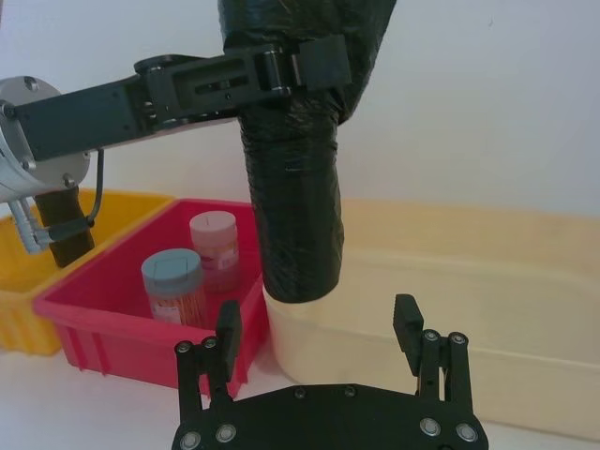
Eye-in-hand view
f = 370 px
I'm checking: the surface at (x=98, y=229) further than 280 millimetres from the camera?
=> Yes.
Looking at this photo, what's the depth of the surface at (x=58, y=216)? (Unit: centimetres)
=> I'd estimate 43.0 centimetres.
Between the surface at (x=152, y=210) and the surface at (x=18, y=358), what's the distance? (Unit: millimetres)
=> Close to 202 millimetres.
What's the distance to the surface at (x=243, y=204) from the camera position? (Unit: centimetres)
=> It's roughly 47.8 centimetres from the lens.
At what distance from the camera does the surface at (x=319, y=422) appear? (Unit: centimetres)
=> Maybe 10.1 centimetres.
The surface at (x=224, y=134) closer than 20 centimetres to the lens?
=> No.
